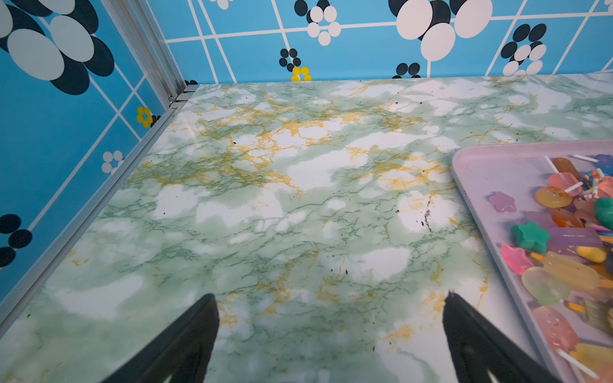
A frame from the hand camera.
From where the picture was taken, the surface at (549, 20) is about 322 mm away.
Taking depth into account, the surface at (189, 89) and the surface at (549, 20) are 615 mm apart.
Of the surface at (367, 258) and the surface at (189, 89), nearest the camera position is the surface at (367, 258).
The surface at (485, 140) appears at a camera distance of 260 mm.
From the viewpoint of this photo, the surface at (236, 126) is 320 mm away.
The straight-line distance between the surface at (367, 258) and the surface at (236, 126) is 238 mm.
Measured from the camera, the surface at (128, 270) is 207 mm away.
